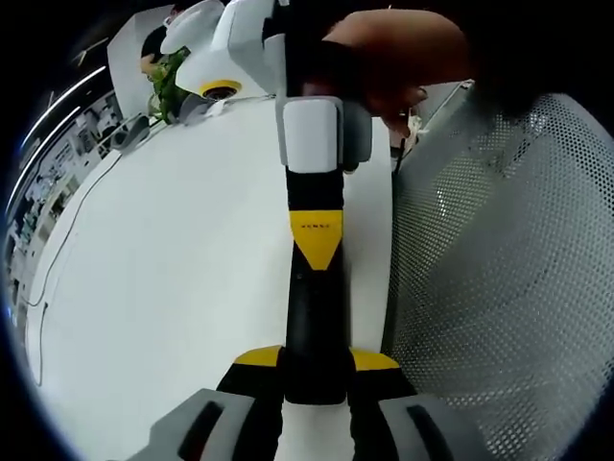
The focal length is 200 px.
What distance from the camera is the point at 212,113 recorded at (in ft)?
1.296

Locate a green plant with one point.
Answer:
(169,84)

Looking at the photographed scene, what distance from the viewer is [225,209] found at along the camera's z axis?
193 mm

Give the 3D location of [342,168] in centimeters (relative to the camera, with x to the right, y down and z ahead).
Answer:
(1.1, -3.2, 8.0)

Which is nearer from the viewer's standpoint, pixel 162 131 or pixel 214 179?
pixel 214 179

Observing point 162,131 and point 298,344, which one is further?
point 162,131

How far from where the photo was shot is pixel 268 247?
16.7 cm

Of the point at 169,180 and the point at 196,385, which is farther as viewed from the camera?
the point at 169,180

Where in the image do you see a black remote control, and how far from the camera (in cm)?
(313,331), 10.8 cm

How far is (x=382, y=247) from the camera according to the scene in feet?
0.542

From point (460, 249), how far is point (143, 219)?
1.113 feet

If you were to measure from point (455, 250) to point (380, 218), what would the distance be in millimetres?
80

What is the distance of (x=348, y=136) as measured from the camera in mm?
81

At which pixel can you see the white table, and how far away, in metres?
[163,279], 0.149 metres

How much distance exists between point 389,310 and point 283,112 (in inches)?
5.68

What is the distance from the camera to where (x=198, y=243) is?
0.170m

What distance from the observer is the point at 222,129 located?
0.328 m

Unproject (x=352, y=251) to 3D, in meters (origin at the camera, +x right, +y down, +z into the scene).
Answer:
(0.029, 0.005, 0.164)

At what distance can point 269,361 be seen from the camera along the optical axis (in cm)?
8.4

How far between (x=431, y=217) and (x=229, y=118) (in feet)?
1.460

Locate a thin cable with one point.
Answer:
(59, 252)
